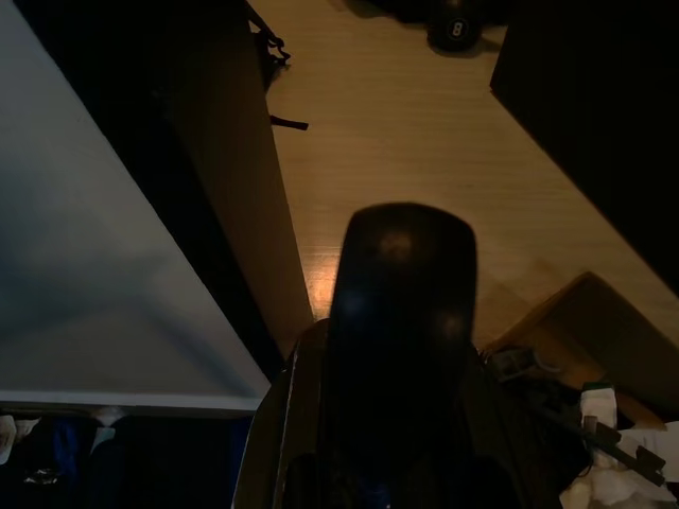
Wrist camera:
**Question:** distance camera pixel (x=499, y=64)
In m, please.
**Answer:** I'd say 0.95 m.

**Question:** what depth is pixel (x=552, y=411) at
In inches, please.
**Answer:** 24 in, roughly.

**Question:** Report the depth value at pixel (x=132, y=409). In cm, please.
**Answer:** Close to 60 cm.

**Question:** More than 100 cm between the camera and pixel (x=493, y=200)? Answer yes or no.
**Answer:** No

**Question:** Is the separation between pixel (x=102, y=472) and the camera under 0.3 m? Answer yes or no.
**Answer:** No

